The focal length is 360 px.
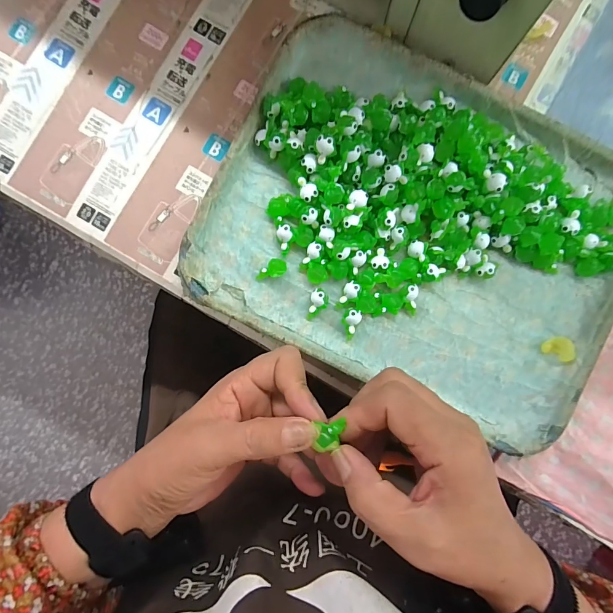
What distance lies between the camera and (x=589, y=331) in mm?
305

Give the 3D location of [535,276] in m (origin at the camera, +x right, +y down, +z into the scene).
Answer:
(0.197, -0.023, 0.319)

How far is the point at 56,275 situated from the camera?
1058 millimetres

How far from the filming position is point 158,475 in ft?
0.680

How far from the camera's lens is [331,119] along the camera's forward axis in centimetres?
31.0

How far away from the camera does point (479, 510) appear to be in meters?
0.175

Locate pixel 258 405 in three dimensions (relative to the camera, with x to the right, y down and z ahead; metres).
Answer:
(-0.032, 0.068, 0.239)

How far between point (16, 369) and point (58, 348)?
0.456 feet

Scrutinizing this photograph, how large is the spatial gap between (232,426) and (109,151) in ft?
0.874

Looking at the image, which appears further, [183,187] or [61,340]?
[61,340]

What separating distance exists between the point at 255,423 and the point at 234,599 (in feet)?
0.344

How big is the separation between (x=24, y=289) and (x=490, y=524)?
1.284 m

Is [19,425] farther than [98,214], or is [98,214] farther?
[19,425]

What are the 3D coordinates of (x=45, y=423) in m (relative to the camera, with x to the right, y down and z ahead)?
(-0.755, 0.343, 1.012)

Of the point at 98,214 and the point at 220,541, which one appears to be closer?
the point at 220,541

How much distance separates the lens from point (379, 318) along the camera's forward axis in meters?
0.310

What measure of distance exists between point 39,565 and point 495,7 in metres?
0.459

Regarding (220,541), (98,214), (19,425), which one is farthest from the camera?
(19,425)

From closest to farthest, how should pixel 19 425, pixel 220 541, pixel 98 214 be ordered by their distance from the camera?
pixel 220 541 < pixel 98 214 < pixel 19 425

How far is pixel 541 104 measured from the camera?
0.341 metres

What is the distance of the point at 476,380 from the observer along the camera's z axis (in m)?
0.306

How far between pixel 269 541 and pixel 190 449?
0.361ft

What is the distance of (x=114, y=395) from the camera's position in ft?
3.380
